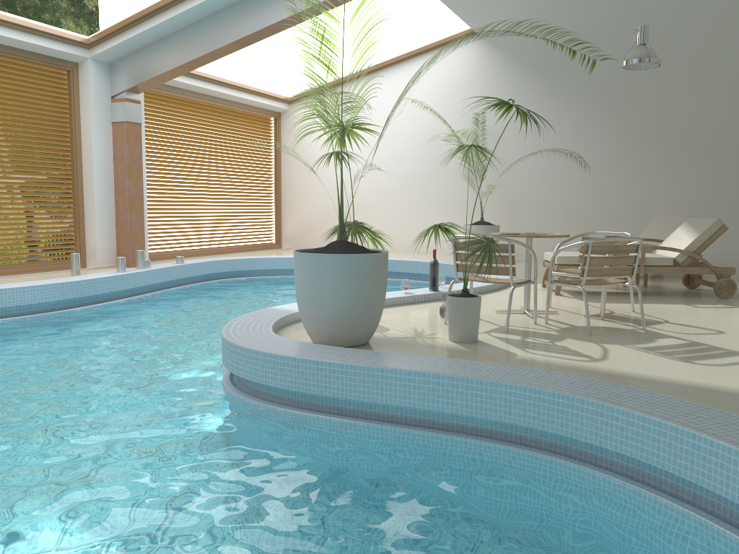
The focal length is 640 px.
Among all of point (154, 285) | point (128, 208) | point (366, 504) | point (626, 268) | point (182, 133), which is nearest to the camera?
point (366, 504)

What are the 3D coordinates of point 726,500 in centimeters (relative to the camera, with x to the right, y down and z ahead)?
(140, 88, 251)

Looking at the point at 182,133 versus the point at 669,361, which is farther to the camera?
the point at 182,133

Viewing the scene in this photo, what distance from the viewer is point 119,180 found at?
971 centimetres

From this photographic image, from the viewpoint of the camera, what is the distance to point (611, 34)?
1114 cm

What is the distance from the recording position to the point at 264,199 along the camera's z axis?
558 inches

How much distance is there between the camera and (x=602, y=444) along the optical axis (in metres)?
2.90

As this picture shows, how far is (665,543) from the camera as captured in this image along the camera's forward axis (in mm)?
2320

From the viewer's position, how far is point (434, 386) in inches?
134

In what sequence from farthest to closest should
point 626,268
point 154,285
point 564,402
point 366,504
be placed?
point 154,285 > point 626,268 > point 564,402 > point 366,504

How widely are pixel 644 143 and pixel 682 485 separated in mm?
9617

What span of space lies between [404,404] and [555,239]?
29.9ft

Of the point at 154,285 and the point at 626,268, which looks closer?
the point at 626,268

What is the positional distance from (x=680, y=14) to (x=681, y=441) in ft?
33.8

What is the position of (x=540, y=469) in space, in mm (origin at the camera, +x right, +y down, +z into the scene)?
(796, 893, 2973)

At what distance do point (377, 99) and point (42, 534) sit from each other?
11801 millimetres

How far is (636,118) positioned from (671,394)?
9.04 m

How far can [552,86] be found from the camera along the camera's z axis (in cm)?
1164

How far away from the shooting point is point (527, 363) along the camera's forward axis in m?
3.92

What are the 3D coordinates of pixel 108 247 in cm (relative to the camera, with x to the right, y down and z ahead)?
(-397, -46, 974)

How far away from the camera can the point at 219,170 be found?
12.8m

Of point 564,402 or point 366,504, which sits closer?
point 366,504

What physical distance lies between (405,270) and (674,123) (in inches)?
205
